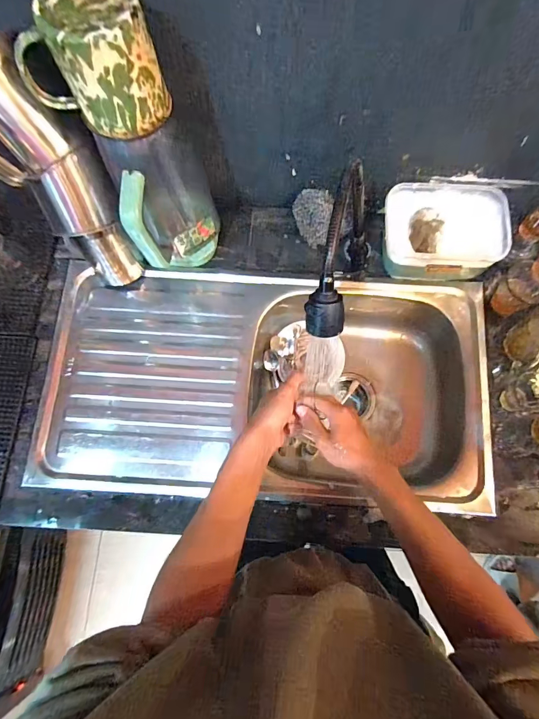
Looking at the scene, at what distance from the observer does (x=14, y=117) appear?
502 millimetres

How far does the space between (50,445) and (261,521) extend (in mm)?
370

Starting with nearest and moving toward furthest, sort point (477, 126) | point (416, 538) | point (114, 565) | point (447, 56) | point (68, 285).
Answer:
point (416, 538) → point (447, 56) → point (477, 126) → point (68, 285) → point (114, 565)

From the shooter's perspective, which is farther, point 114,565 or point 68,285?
point 114,565

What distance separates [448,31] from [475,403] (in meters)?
0.49

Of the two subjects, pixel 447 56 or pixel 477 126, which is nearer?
pixel 447 56

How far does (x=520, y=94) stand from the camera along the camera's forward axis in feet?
1.64

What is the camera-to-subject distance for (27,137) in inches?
20.41

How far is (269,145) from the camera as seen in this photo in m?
0.63

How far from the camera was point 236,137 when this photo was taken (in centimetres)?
62.5

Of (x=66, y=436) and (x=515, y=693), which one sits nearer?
(x=515, y=693)

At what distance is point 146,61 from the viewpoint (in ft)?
1.40

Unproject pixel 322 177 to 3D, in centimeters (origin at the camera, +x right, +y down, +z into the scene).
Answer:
(9.6, -30.6, 65.8)

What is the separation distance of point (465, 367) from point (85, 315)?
0.69 metres

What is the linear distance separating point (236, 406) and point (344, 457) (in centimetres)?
22.3

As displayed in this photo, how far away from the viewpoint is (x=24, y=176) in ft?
1.70

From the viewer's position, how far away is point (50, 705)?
0.25m

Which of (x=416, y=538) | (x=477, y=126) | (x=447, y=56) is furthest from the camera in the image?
(x=477, y=126)

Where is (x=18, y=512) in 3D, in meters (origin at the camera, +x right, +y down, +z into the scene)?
(-0.392, 0.245, 0.588)

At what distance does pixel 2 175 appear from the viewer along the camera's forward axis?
1.653 feet

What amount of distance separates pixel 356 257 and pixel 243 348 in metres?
0.27

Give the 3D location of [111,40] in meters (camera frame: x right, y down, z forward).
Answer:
(-0.145, -0.294, 0.388)

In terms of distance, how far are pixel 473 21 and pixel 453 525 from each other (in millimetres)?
657
